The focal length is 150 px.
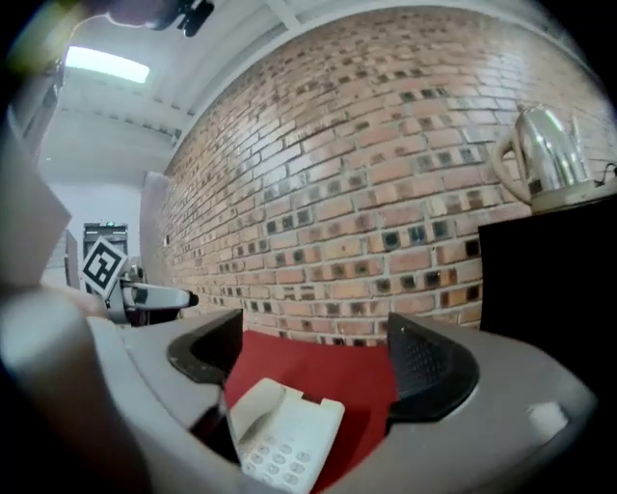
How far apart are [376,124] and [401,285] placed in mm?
469

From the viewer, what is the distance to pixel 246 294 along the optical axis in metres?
0.601

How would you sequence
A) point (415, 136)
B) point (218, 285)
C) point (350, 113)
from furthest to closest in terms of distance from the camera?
point (218, 285) > point (350, 113) > point (415, 136)

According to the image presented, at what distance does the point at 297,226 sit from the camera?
0.472 meters

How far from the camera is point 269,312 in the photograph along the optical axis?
0.543 meters

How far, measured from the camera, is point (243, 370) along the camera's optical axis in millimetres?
339

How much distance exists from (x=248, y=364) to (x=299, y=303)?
0.269 metres

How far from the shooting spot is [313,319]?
0.456m

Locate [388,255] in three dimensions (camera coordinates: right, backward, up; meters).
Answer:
(0.206, -0.356, -0.027)

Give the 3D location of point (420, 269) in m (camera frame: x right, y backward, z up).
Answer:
(0.283, -0.320, -0.063)

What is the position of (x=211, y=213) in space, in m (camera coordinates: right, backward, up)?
(-0.558, -0.718, 0.177)

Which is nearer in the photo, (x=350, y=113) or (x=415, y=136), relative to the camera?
(x=415, y=136)

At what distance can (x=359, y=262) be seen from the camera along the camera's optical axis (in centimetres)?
39.1

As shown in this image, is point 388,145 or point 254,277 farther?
point 254,277

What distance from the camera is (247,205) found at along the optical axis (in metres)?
0.577

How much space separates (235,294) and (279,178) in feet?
1.847

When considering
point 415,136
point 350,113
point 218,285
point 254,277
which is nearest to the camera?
point 415,136

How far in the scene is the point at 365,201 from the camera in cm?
37.6

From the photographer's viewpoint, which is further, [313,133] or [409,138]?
[313,133]

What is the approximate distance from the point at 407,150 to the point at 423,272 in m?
0.333

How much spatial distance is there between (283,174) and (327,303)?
0.466 meters

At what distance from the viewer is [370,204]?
1.217 feet

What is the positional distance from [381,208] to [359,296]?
251mm
